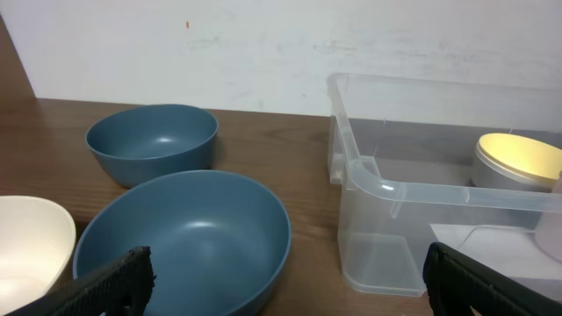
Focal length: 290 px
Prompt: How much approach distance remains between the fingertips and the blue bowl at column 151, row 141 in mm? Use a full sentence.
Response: The axial distance from the jaws to the blue bowl at column 151, row 141 is 354 millimeters.

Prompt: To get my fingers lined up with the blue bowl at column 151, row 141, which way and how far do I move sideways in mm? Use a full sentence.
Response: The TCP must translate sideways to align with the blue bowl at column 151, row 141, by 214 millimeters left.

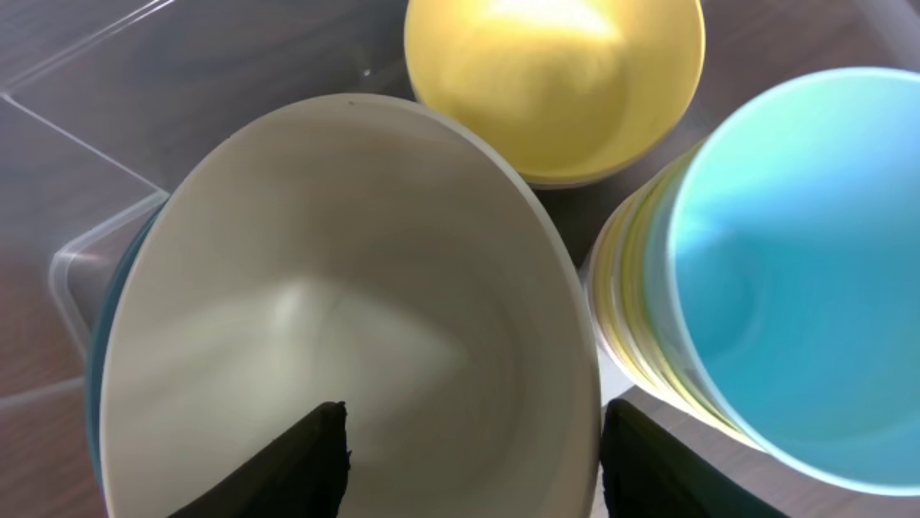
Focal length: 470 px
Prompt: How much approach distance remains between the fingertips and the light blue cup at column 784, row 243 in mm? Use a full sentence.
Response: The axial distance from the jaws to the light blue cup at column 784, row 243 is 61 millimeters.

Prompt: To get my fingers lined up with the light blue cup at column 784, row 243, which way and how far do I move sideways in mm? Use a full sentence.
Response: The TCP must translate sideways to align with the light blue cup at column 784, row 243, by 101 millimeters right.

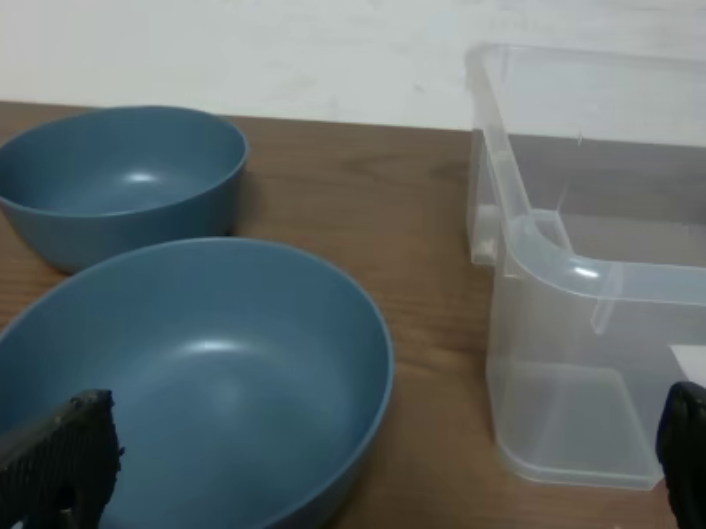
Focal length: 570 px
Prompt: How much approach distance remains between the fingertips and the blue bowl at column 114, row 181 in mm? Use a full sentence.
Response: The axial distance from the jaws to the blue bowl at column 114, row 181 is 354 millimeters.

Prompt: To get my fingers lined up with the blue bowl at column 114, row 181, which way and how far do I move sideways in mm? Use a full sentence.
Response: The TCP must translate sideways to align with the blue bowl at column 114, row 181, by 214 millimeters left.

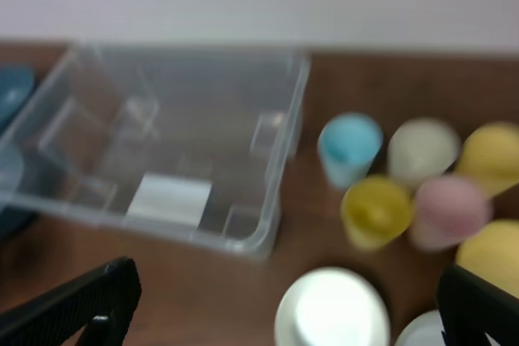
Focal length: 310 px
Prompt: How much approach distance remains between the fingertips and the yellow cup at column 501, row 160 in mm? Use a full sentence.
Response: The axial distance from the jaws to the yellow cup at column 501, row 160 is 272 millimeters.

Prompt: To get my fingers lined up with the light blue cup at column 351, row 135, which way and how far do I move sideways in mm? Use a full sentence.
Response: The TCP must translate sideways to align with the light blue cup at column 351, row 135, by 88 millimeters right.

